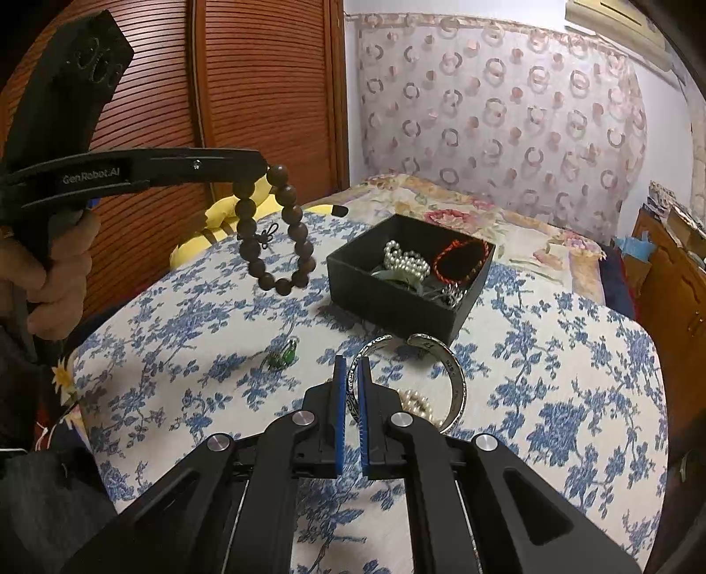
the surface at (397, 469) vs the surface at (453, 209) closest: surface at (397, 469)
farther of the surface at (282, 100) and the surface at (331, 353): surface at (282, 100)
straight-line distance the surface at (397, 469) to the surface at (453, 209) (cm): 130.5
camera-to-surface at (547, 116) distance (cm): 117.2
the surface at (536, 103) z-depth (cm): 116.3
